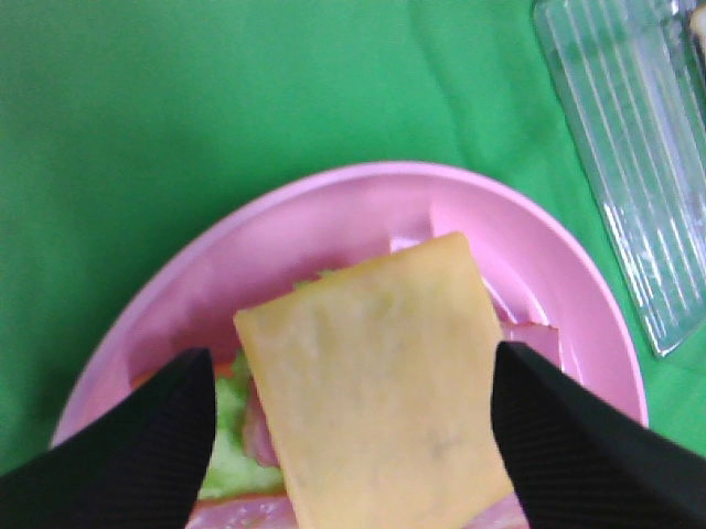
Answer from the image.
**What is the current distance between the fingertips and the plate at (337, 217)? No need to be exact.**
roughly 7 cm

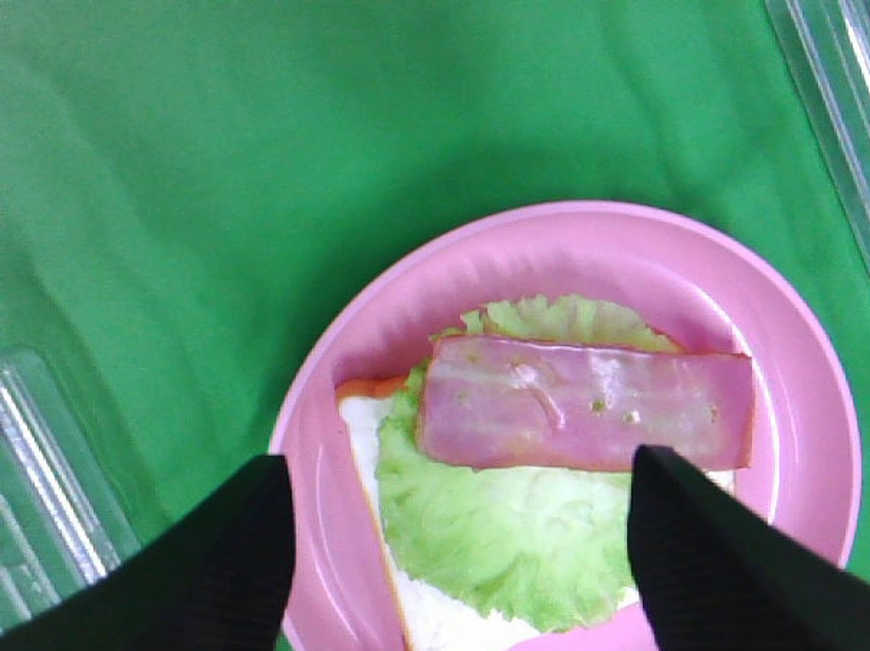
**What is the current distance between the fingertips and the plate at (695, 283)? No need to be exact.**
roughly 17 cm

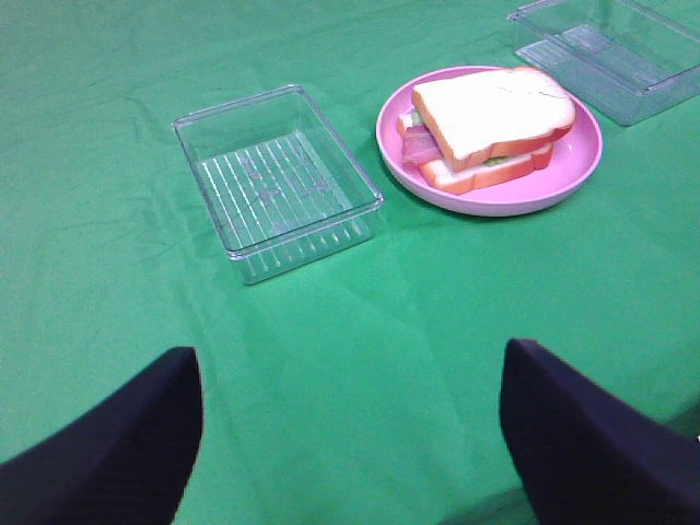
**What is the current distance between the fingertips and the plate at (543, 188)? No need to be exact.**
roughly 43 cm

